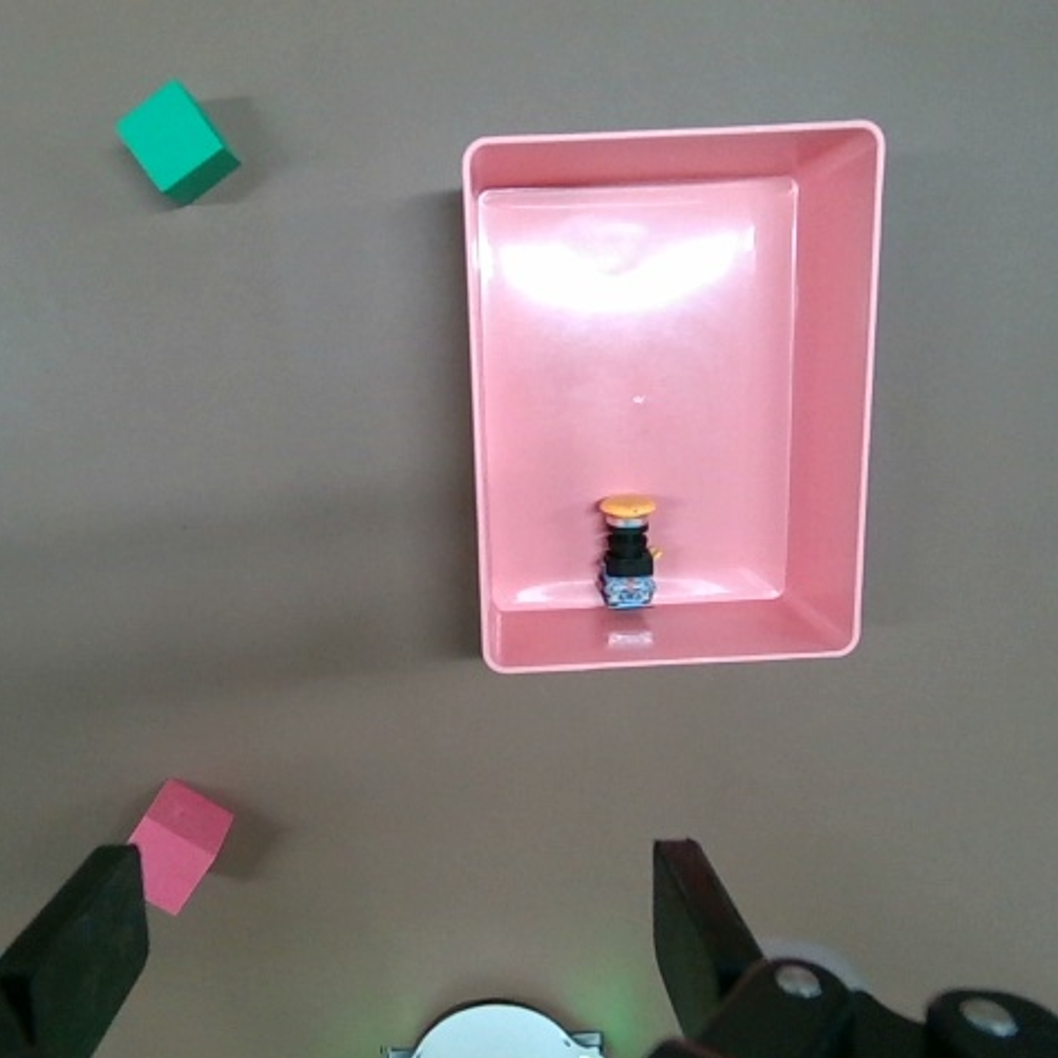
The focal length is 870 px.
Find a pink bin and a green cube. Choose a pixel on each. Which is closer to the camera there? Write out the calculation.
Pink bin: at (672, 280), depth ≈ 60.3 cm
Green cube: at (175, 144), depth ≈ 54.2 cm
Comparison: 54.2 < 60.3
Closer: green cube
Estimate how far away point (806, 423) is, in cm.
59.8
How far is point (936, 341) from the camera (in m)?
0.612
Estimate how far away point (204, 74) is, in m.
0.573
